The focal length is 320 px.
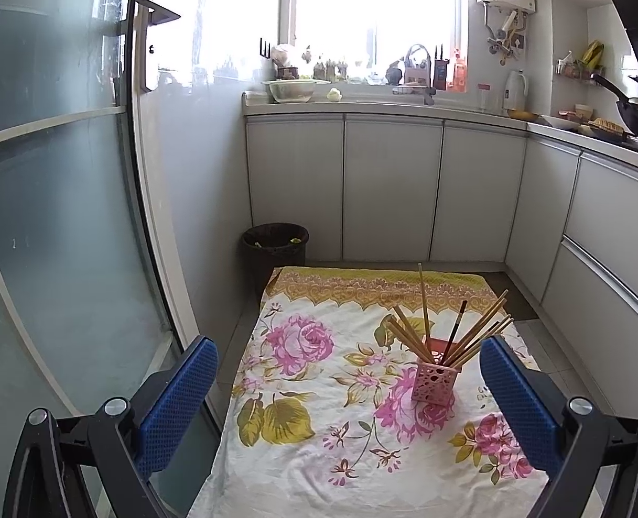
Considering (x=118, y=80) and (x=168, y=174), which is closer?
(x=118, y=80)

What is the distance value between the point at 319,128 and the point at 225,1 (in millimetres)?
624

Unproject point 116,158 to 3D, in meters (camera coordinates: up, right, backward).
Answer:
(0.128, -0.272, -0.352)

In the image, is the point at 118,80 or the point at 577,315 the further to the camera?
the point at 577,315

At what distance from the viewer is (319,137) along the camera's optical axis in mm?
1222

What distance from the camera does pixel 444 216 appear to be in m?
1.338

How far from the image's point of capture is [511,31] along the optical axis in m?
1.248

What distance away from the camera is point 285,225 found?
1337mm

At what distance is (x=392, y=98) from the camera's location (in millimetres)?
1524

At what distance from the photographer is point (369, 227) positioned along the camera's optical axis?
1389 mm

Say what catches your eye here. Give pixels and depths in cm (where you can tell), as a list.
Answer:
- glass door [36, 222]
- floral cloth [330, 473]: 40.8 cm
- pink perforated holder [433, 383]: 49.5 cm
- dark waste bin [275, 251]: 112.0 cm

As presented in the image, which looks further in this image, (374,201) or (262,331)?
(374,201)

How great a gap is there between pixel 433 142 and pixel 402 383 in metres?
0.993

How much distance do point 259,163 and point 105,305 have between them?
1047mm

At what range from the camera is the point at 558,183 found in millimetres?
942

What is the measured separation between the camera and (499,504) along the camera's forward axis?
1.028 feet

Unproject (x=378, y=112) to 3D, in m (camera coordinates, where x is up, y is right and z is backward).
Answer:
(0.572, 0.222, -1.155)

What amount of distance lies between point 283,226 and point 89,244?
1037mm
